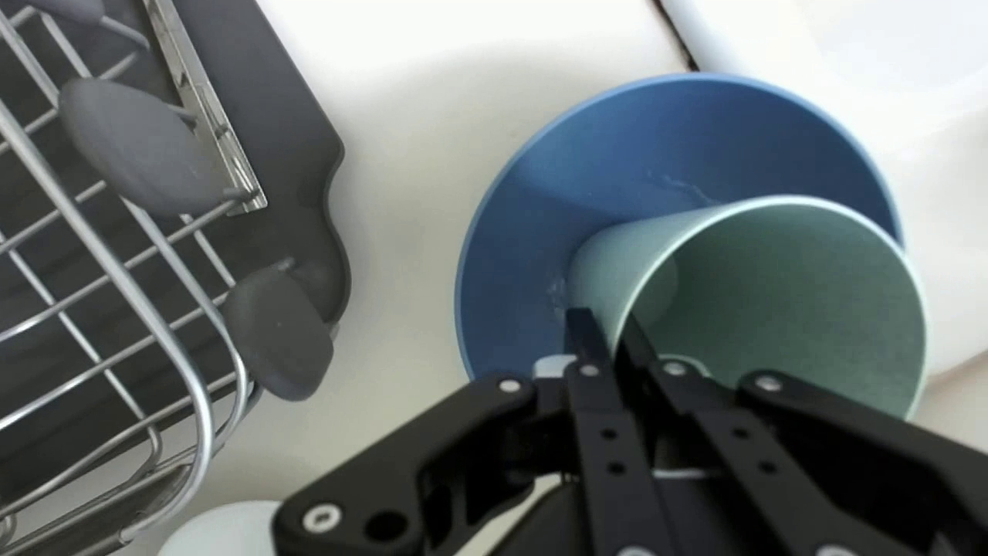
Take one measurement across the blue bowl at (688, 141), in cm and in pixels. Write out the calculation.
Actual size ≈ 14.4 cm
Edge pixels: (458, 270), (848, 133)
Size in the image = √((848 - 458)² + (270 - 133)²) = 413 px
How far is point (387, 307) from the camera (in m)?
0.29
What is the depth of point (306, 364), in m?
0.17
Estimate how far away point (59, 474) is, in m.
0.28
